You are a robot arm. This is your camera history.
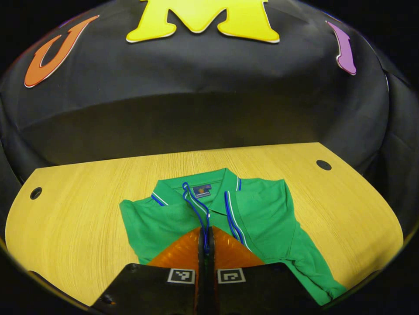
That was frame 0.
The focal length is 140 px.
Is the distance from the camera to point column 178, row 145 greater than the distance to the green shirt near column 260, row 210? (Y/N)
Y
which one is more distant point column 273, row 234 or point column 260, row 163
point column 260, row 163
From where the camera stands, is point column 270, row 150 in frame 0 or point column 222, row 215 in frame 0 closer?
point column 222, row 215 in frame 0
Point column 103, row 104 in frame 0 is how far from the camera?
18.7 centimeters
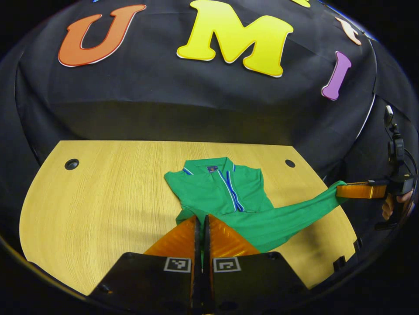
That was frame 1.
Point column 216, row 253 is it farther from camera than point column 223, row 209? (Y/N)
N
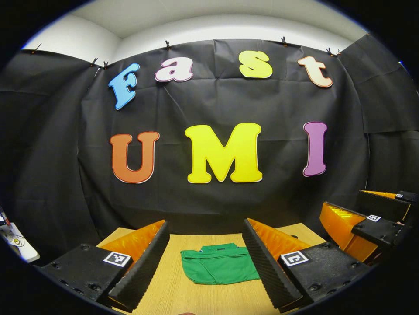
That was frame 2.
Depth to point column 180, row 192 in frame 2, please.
51.7 centimeters
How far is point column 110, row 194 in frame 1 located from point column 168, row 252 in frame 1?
24.0 centimeters
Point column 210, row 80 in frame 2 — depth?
48.3 centimeters
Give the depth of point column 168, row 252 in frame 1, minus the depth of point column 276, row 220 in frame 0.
-10.3 centimeters
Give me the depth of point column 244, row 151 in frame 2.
49.2 centimeters
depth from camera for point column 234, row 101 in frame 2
48.8 centimeters
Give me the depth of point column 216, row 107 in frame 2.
49.1 centimeters
